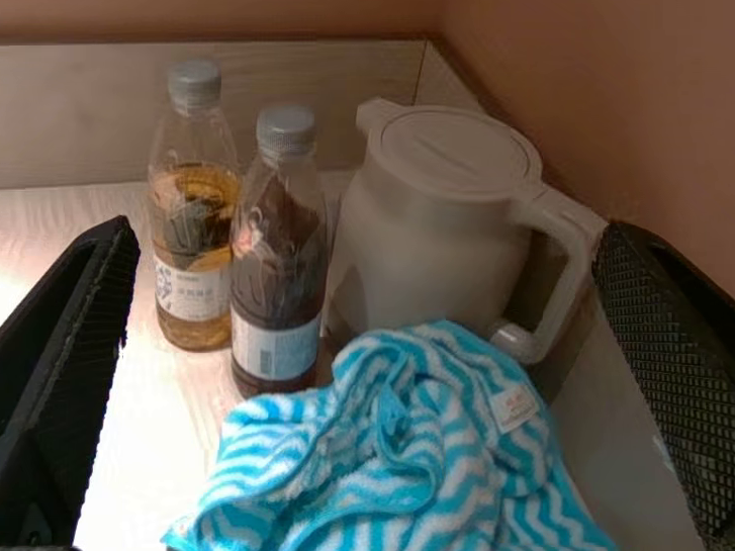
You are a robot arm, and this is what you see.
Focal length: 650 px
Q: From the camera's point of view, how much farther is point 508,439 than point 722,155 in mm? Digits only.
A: 75
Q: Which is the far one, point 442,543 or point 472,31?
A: point 472,31
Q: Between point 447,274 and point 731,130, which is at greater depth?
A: point 447,274
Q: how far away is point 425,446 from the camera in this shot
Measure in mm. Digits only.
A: 383
